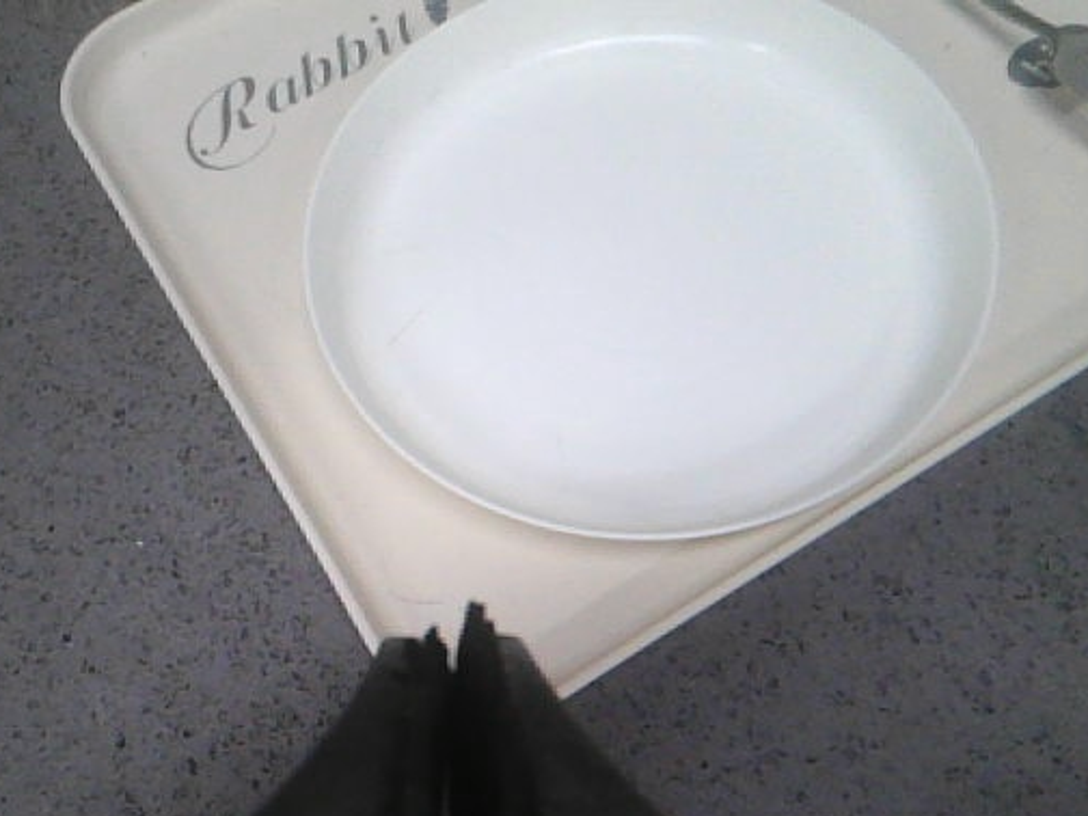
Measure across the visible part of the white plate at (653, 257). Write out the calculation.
Real size ≈ 18.4 cm
Edges: (307, 268), (994, 268)
Size in the image = 994 - 307 = 687 px
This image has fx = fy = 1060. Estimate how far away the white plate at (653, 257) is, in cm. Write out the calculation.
Distance from the camera = focal length * real size / size in the image = 1060 * 18.4 / 687 = 28.4 cm
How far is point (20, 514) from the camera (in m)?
0.30
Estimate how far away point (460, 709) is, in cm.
11.3
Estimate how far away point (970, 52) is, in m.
0.32
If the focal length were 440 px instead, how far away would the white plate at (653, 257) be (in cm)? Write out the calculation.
Distance from the camera = focal length * real size / size in the image = 440 * 18.4 / 687 = 11.8 cm
